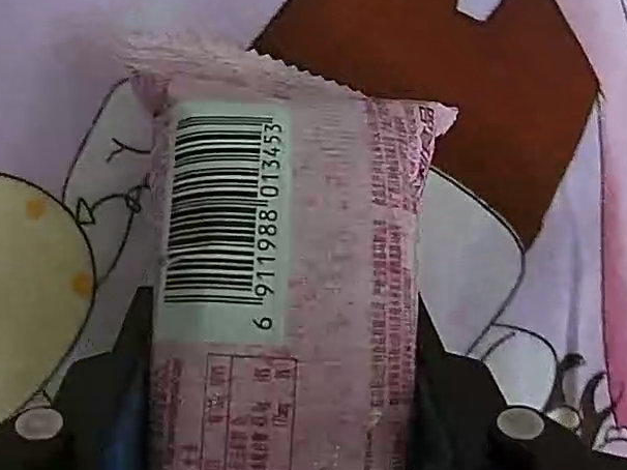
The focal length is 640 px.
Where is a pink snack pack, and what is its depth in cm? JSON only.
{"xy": [288, 181], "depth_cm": 9.7}
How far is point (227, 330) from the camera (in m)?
0.089
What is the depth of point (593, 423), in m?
0.124
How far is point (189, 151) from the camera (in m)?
0.100
